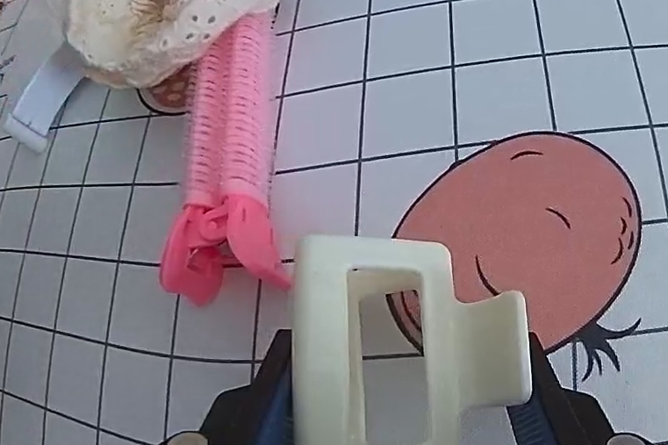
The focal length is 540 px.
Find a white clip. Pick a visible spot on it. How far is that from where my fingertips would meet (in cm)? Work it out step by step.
Where the fingertips would meet: at (402, 350), depth ≈ 12.9 cm
White clip: at (476, 345), depth ≈ 10.3 cm
Forward = object depth - fingertip depth = 10.3 - 12.9 = -2.6 cm
Right of the fingertips ≈ 1.4 cm
Down from the fingertips ≈ -0.8 cm
Total distance = √(forward² + right² + down²) = √((-2.6)² + 1.4² + (-0.8)²) = 3.1 cm
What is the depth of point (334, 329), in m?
0.10
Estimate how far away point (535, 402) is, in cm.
9.1
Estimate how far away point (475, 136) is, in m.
0.16
